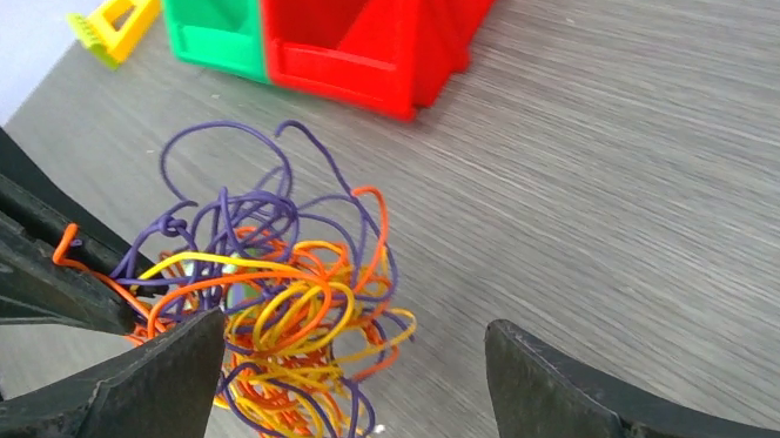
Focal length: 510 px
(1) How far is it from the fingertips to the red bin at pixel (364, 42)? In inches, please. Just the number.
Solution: 10.8
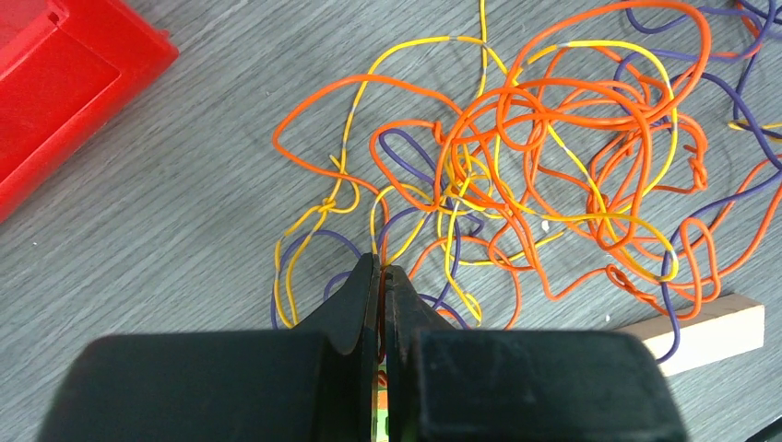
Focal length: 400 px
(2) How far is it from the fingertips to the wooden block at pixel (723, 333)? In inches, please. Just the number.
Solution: 6.9
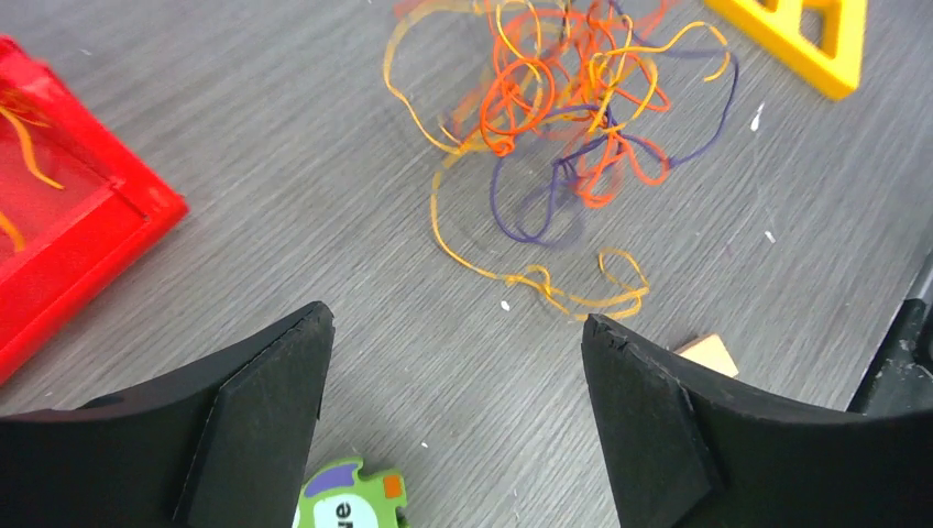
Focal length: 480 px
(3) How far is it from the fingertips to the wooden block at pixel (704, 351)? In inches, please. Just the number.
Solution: 6.8
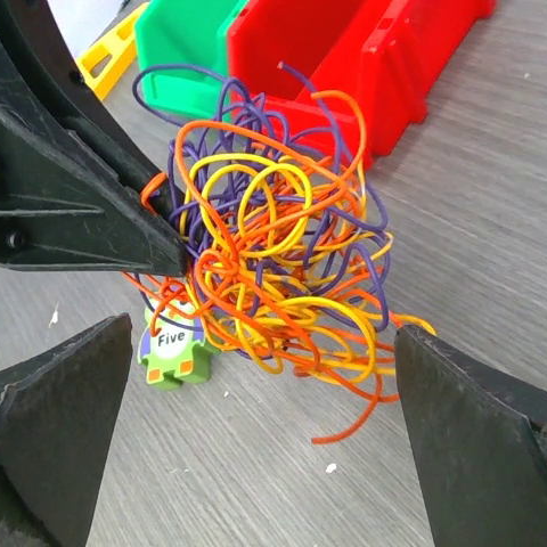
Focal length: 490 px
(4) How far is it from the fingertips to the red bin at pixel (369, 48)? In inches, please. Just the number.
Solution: 7.1
